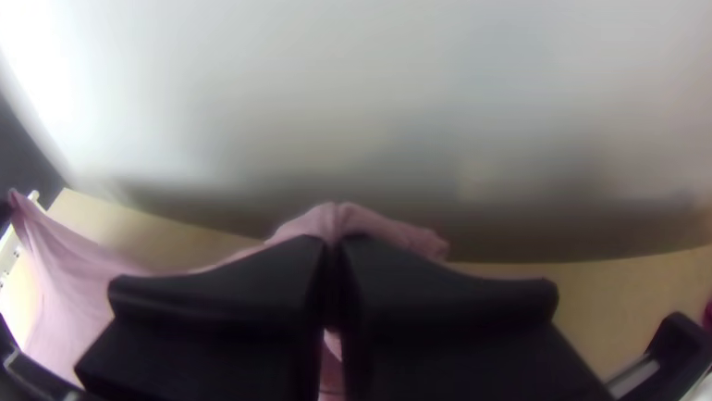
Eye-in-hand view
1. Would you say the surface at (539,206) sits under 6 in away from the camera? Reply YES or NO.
NO
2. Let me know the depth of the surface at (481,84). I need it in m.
approximately 0.229 m
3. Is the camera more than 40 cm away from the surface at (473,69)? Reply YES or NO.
NO
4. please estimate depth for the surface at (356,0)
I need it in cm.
approximately 19.8 cm
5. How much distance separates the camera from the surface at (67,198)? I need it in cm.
approximately 50.3 cm
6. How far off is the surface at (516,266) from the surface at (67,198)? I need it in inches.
approximately 32.6 in
